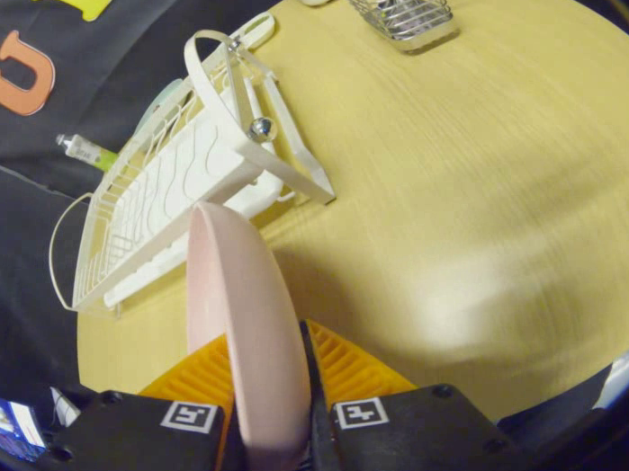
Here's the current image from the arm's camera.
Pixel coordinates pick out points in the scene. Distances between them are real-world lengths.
<question>Give me the direct distance from pixel <336, 57> to pixel <348, 115>. Roughly is fine. Answer in a sentence.</question>
<answer>It's about 13 cm.</answer>
<question>How much distance separates the camera from pixel <168, 30>? Roughly is fine. Tell me briefly.</question>
<answer>About 47 cm from the camera.</answer>
<question>So how far away from us is pixel <359, 310> in this picture? Roughly is fine. Answer in a sentence.</question>
<answer>It's roughly 18 cm from the lens.</answer>
<question>Does pixel <362, 260> or pixel <448, 313> sit farther from the camera? Answer in a sentence.</question>
<answer>Pixel <362, 260> is farther.</answer>
<question>Between pixel <348, 115> and pixel <336, 57>, which is nearer the lens? Tell me briefly.</question>
<answer>Pixel <348, 115>, it seems.</answer>
<question>How far does the camera sit from pixel <471, 351>? Roughly is fine. Answer in a sentence.</question>
<answer>Pixel <471, 351> sits about 13 cm away.</answer>
<question>Estimate the real-world distance between pixel <168, 30> and pixel <362, 260>. Roughly is fine. Answer in a sentence.</question>
<answer>That's roughly 77 cm.</answer>
